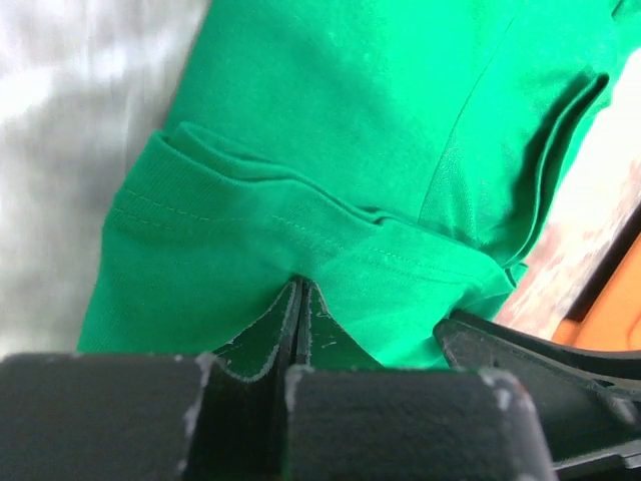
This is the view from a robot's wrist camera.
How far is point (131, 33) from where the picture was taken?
Approx. 8.6cm
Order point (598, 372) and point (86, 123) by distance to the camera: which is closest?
Point (86, 123)
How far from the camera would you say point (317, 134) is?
Approx. 12.8cm
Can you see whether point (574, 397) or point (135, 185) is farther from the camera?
Point (574, 397)
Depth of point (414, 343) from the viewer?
Approx. 22.0cm
